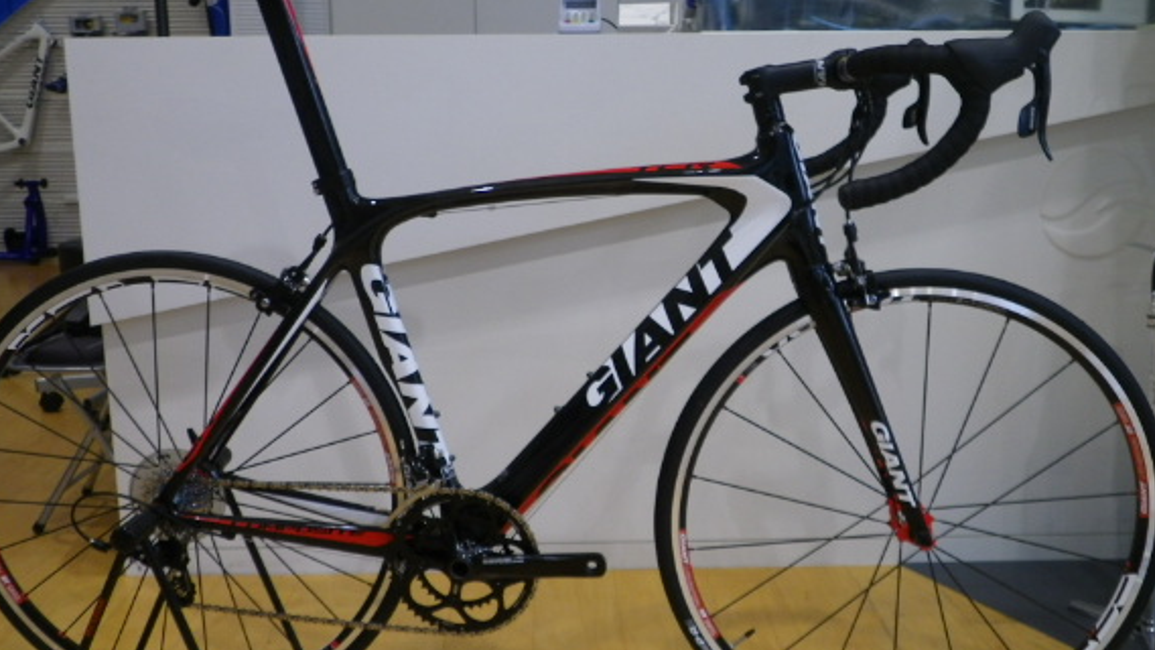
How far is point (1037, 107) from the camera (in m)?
1.03
